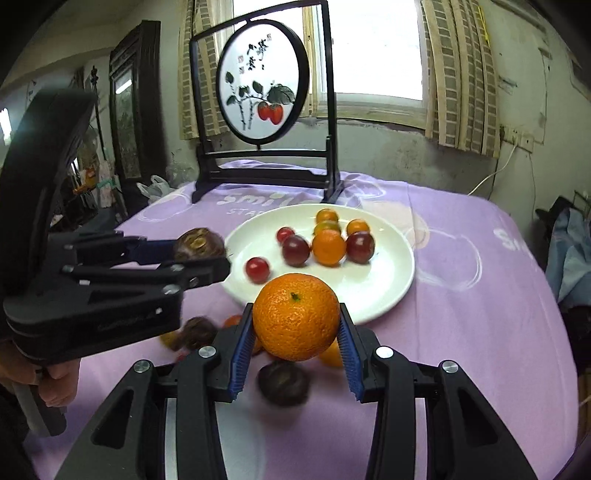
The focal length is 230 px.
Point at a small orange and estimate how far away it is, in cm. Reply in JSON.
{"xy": [329, 247], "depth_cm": 28.6}
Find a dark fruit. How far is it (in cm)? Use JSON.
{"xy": [360, 242], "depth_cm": 28.9}
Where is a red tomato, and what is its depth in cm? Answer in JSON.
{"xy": [257, 268], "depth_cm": 27.1}
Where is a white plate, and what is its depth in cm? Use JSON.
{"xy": [370, 289], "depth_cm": 26.3}
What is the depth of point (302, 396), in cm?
15.7
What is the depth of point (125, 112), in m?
1.06
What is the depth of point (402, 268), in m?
0.27
